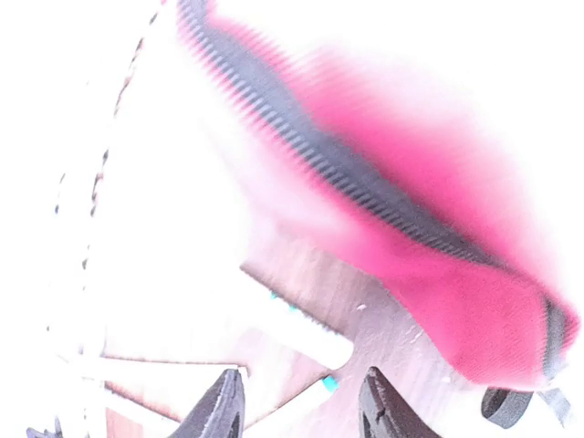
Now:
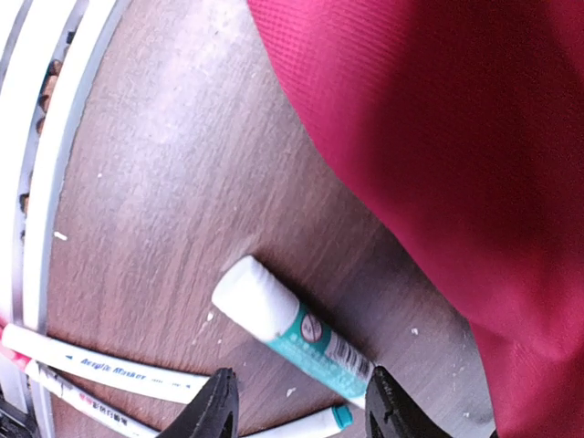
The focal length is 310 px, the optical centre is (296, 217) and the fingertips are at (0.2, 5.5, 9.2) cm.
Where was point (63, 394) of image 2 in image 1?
[118, 406]
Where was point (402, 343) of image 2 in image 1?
[356, 317]
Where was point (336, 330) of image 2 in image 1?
[303, 311]
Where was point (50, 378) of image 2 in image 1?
[107, 395]
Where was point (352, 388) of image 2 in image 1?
[331, 359]
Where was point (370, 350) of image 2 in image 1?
[333, 326]
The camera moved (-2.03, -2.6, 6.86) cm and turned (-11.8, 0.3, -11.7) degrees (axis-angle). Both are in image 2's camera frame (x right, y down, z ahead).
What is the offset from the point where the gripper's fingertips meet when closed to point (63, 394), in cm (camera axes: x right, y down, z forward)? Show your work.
Same point in image 1: (118, 406)
Lens distortion: too large to triangulate
Depth by eye ~ 11.1 cm
Right of the camera ~ -12.2 cm
Down from the camera ~ 9.3 cm
From the fingertips = (right, down, depth) - fingertips = (-12.2, 9.3, 11.1) - (0.2, 5.5, 9.2) = (-12.4, 3.8, 1.9) cm
Between the fingers? no
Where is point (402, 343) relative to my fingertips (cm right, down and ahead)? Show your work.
Same point in image 1: (356, 317)
Lens distortion: large, but it mostly cancels out here
Corrected for the turn = (356, 317) rotated by (11.8, -0.3, 11.7) degrees = (337, 260)
Shift in y = 260 - 343 = -83 px
Pixels from centre = 260 - 217 = 43 px
Depth = (focal length * move down - pixels from centre * move ahead) / shift = (310 * (-2.6) - 43 * 6.86) / (-83) = (-806 - 294.98) / (-83) = -1100.98 / (-83) = 13.3 cm
Right of the camera ~ 5.1 cm
Down from the camera ~ 6.0 cm
From the fingertips = (right, down, depth) - fingertips = (5.1, 6.0, 13.3) - (0.2, 5.5, 9.2) = (4.9, 0.5, 4.1) cm
Between the fingers? no
